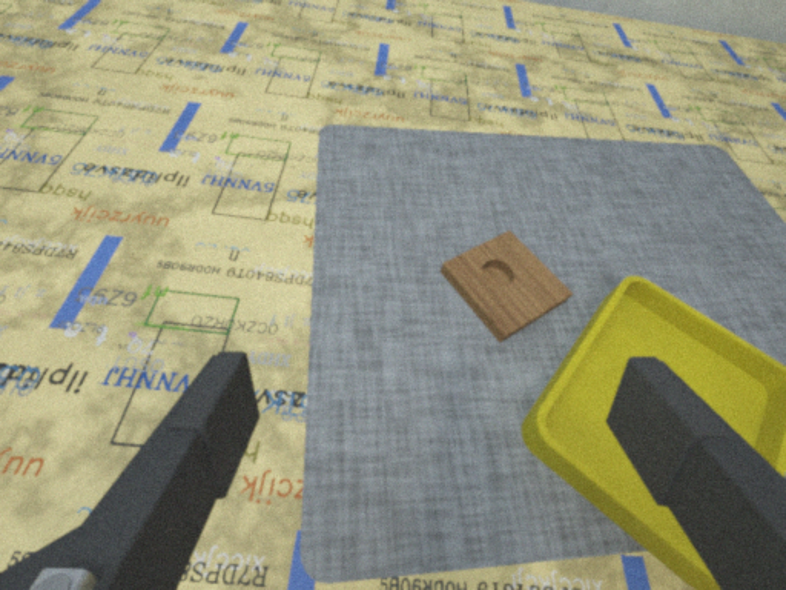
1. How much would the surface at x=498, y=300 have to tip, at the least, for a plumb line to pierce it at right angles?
approx. 0 deg
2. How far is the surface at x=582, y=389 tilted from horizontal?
approx. 0 deg
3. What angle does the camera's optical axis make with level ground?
approx. 57 deg
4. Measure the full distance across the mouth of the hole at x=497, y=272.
approx. 0.9 in
